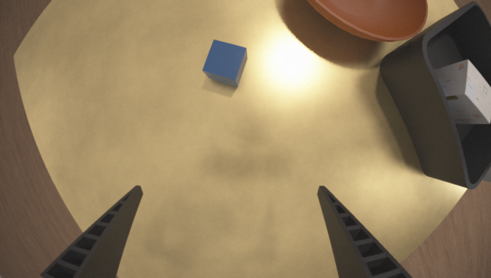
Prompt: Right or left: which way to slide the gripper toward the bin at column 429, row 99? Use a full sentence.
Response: For alignment with the bin at column 429, row 99, the direction of travel is right.

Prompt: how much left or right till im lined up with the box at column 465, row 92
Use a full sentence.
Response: The TCP must translate sideways to align with the box at column 465, row 92, by 24.9 centimeters right.

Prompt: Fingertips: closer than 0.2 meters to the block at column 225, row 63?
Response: yes

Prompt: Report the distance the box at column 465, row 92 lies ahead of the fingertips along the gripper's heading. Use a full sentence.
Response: Measured along the approach axis, the fingertips are short of the box at column 465, row 92 by 5.4 centimeters.

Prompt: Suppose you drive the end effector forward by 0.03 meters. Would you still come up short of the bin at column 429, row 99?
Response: yes

